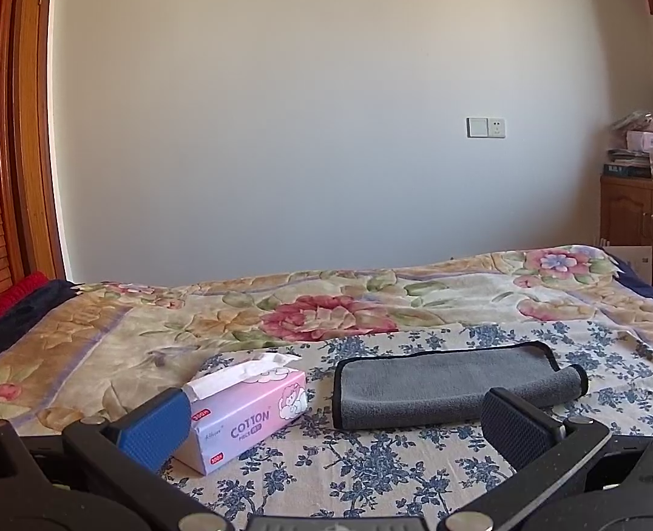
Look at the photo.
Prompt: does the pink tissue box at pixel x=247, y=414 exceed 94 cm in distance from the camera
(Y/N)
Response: N.

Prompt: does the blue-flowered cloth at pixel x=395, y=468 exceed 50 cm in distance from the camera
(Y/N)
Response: N.

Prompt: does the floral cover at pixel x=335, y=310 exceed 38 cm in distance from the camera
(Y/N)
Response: Y.

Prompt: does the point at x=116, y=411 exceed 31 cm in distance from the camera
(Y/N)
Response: Y.

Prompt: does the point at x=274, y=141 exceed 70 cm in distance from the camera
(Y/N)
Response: Y.

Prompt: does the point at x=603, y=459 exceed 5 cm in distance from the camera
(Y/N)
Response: Y.

